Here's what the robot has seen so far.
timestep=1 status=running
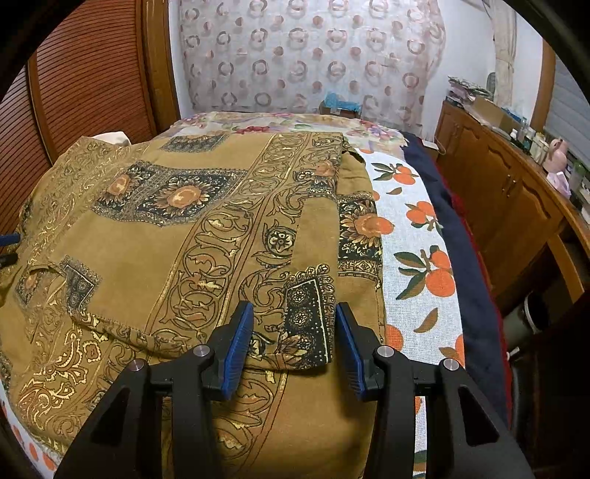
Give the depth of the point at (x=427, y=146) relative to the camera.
155.3 centimeters

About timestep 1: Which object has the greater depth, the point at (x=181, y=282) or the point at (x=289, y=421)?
the point at (x=181, y=282)

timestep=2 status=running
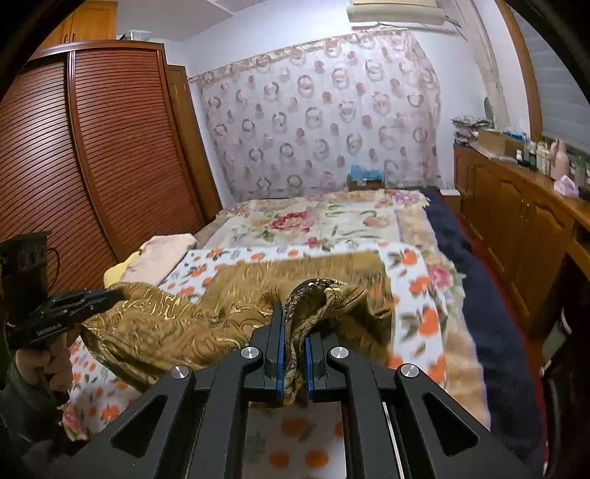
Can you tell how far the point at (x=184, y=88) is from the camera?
169.2 centimeters

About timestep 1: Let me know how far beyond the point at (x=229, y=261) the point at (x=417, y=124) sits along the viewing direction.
139.9 centimeters

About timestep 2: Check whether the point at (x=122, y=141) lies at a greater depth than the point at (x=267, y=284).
yep

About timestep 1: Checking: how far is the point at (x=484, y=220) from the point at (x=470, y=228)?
16.7 centimeters

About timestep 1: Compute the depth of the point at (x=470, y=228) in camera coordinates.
112.3 centimeters

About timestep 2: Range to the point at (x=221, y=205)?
246.4 centimeters

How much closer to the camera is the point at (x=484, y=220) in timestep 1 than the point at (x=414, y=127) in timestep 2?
58.8 centimeters

